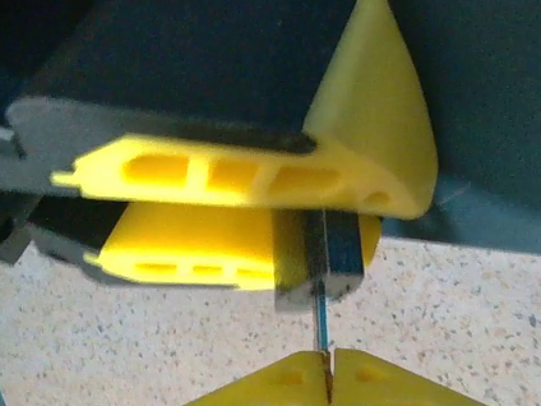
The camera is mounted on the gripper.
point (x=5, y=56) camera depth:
0.075 metres
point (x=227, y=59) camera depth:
0.072 metres
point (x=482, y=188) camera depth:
0.093 metres
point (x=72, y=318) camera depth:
0.365 metres
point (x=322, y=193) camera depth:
0.084 metres
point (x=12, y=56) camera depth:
0.075 metres
